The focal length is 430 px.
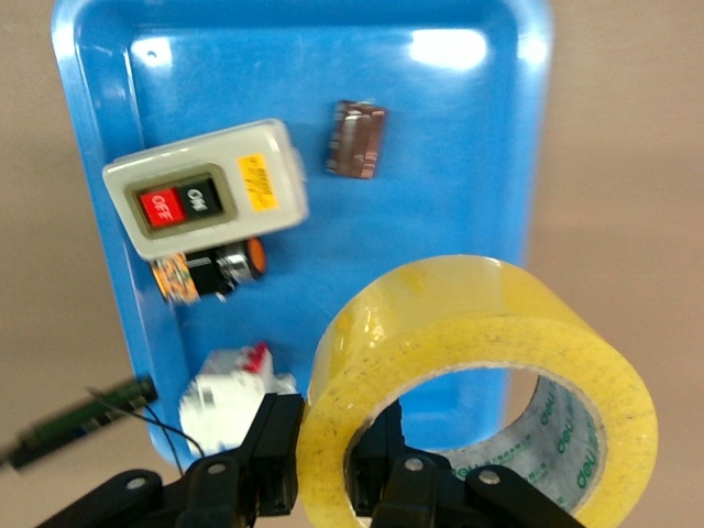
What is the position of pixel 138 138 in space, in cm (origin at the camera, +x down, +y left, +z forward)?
(-8.1, 13.4, 26.2)

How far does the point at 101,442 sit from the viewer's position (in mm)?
356

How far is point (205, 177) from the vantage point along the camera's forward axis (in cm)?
22.8

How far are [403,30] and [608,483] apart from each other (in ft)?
0.790

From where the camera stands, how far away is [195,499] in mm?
89

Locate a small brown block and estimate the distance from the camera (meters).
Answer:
[354, 139], 0.246 meters

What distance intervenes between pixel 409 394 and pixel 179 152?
0.798 ft

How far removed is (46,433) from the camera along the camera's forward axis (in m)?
0.262

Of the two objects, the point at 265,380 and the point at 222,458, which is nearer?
the point at 222,458

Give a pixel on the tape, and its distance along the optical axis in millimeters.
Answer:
(473, 330), 107 millimeters

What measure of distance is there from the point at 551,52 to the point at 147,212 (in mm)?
252

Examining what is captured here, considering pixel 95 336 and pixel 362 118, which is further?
pixel 95 336

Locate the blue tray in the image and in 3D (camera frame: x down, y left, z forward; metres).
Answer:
[440, 165], at (-0.067, -0.055, 0.276)

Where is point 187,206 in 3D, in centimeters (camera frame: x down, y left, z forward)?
(-3.4, 9.1, 23.0)

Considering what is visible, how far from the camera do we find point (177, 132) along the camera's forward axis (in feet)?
0.871

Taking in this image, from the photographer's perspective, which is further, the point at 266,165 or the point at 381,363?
the point at 266,165

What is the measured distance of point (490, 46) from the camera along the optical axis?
0.810ft

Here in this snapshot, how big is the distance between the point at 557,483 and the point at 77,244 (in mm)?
313

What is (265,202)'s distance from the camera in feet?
0.764

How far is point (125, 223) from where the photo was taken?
23.4cm
